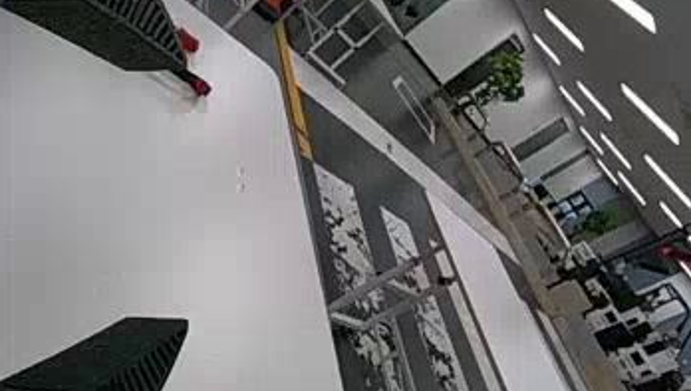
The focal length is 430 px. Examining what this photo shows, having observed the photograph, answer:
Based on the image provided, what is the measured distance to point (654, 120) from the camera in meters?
5.659

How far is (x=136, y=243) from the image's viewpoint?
439 mm

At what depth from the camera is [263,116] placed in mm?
815

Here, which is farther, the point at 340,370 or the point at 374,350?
the point at 374,350

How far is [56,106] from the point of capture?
454mm

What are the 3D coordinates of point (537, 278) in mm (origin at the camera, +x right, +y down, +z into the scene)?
(2703, 1177, 6075)

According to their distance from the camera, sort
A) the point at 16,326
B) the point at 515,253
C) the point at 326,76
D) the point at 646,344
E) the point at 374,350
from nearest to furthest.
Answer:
the point at 16,326 → the point at 374,350 → the point at 326,76 → the point at 515,253 → the point at 646,344

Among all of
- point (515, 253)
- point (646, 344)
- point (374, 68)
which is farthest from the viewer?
point (646, 344)

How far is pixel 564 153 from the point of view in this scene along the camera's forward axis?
8038 millimetres

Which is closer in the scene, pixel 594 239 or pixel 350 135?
pixel 350 135

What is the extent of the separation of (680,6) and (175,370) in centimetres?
478.6

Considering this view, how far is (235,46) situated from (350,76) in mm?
3737

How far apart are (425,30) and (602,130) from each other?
364.4 centimetres

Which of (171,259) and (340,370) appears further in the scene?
(340,370)

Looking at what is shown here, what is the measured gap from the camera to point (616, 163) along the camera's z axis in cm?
776.4

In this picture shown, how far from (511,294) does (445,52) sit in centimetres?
665.8

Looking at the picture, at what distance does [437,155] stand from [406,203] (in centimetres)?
238.8

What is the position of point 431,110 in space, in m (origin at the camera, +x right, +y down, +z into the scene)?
(1.495, -1.481, 7.451)

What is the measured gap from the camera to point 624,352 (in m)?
7.277

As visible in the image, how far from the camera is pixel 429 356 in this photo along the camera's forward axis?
8.111 feet

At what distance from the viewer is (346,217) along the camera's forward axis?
2.623 meters

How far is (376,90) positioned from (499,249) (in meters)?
2.644

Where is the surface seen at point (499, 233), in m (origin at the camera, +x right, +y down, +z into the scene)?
(2.261, 0.554, 6.336)
